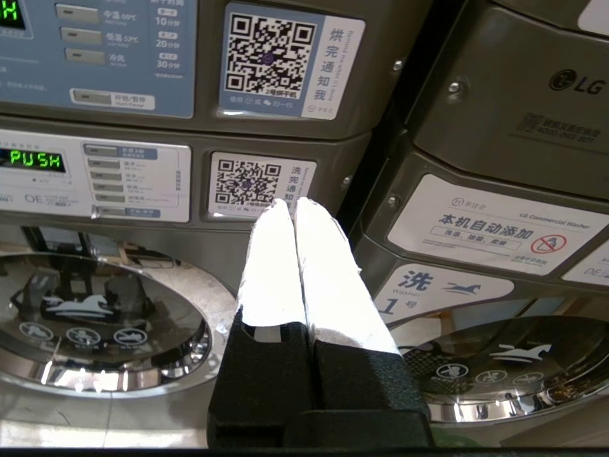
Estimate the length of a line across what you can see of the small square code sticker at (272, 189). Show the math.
Real span ≈ 9.9 cm
Edges: (210, 184), (307, 192)
Apparent span = sqrt((307 - 210)^2 + (192 - 184)^2) = 97 px
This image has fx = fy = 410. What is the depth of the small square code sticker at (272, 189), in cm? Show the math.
Distance from the camera = focal length * real span / apparent span = 410 * 9.9 / 97 = 41.8 cm
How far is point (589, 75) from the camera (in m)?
0.292
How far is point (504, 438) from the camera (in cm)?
104.0
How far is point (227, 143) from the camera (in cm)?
36.6
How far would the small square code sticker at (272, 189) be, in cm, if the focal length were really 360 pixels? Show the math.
Distance from the camera = focal length * real span / apparent span = 360 * 9.9 / 97 = 36.7 cm
